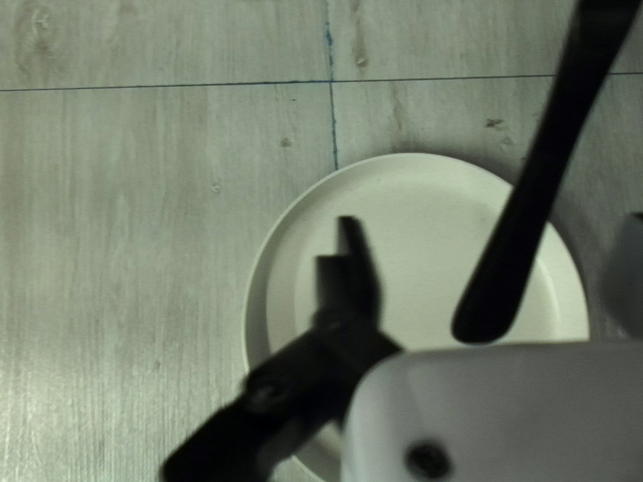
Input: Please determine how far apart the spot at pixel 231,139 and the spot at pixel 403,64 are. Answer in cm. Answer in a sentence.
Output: The spot at pixel 231,139 and the spot at pixel 403,64 are 15.3 cm apart.
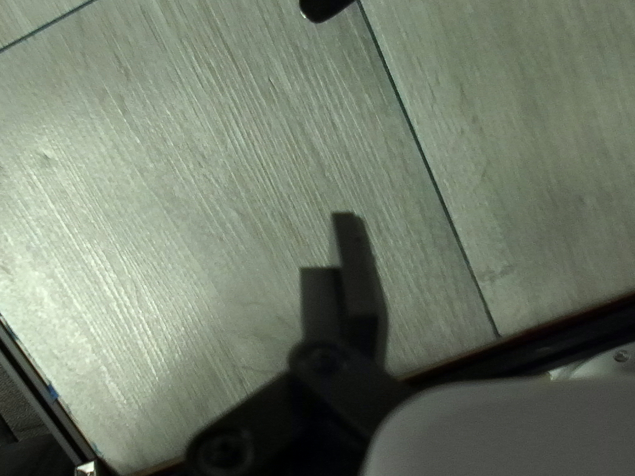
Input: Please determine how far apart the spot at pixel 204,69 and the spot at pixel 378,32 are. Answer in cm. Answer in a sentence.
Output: The spot at pixel 204,69 and the spot at pixel 378,32 are 10.3 cm apart.
